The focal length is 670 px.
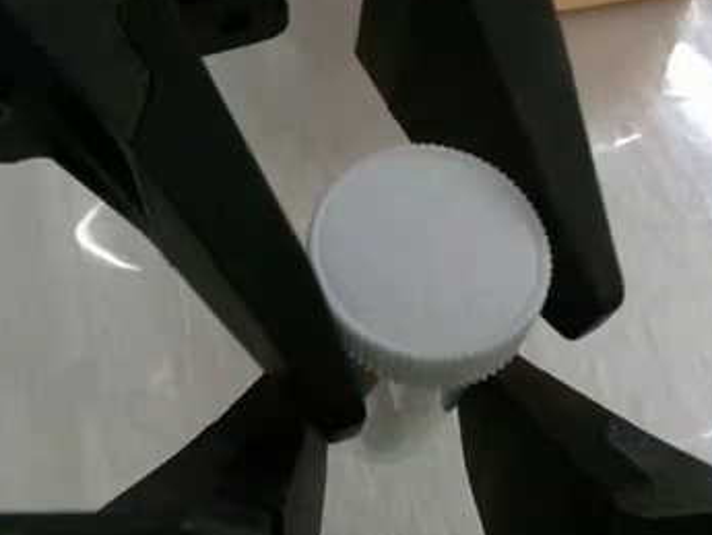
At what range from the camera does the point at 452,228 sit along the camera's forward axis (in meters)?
0.071

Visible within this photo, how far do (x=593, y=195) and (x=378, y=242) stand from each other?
0.084ft

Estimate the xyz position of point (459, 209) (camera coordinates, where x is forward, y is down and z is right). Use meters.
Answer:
(0.072, -0.006, 0.011)

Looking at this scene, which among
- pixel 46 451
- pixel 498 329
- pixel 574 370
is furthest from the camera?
pixel 574 370

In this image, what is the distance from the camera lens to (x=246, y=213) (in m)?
0.068

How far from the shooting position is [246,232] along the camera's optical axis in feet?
0.222

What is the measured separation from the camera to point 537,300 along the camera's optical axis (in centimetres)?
6.8

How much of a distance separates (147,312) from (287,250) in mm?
204

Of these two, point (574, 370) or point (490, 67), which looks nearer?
point (490, 67)

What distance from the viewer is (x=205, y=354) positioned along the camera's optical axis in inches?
9.86

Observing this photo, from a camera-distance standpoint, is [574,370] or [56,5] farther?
[574,370]

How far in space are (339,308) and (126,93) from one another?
0.102 feet

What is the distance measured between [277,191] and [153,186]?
228 mm

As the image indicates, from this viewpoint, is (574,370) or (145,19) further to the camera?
(574,370)

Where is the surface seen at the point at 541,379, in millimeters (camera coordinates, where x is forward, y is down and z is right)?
(90, 15, 25)

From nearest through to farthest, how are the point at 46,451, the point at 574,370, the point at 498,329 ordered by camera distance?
the point at 498,329 → the point at 46,451 → the point at 574,370

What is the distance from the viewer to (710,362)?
0.874 ft

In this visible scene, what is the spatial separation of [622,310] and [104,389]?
0.203 meters

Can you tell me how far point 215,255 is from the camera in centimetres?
6.7

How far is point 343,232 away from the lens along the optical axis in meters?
0.070

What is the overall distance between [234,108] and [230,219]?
10.45 inches

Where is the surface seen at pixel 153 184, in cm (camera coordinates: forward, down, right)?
(6.8, -0.8, -2.1)

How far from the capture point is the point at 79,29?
6.9 centimetres
